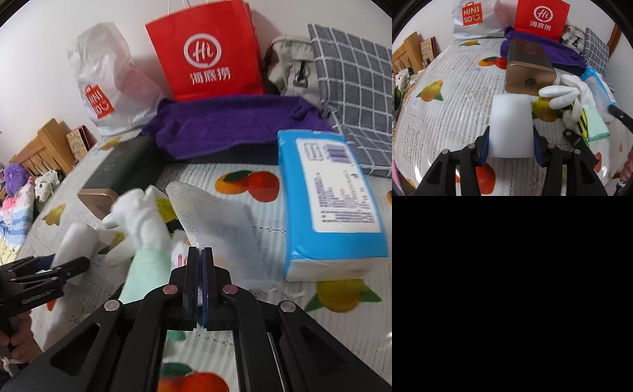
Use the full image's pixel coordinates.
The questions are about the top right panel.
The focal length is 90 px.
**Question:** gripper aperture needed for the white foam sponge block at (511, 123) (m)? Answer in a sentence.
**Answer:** The white foam sponge block at (511, 123) is approximately 0.048 metres in width.

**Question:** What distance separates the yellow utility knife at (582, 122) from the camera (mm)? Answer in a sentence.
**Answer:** In camera coordinates, the yellow utility knife at (582, 122) has a depth of 121 millimetres.

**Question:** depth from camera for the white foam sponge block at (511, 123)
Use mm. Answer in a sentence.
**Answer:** The range from the camera to the white foam sponge block at (511, 123) is 99 millimetres.

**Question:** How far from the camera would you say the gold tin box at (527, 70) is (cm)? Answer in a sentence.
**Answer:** From the viewpoint of this photo, the gold tin box at (527, 70) is 12.8 centimetres away.

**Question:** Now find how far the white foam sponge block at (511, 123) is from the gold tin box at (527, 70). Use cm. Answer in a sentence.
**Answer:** The distance from the gold tin box at (527, 70) to the white foam sponge block at (511, 123) is 8.0 centimetres.

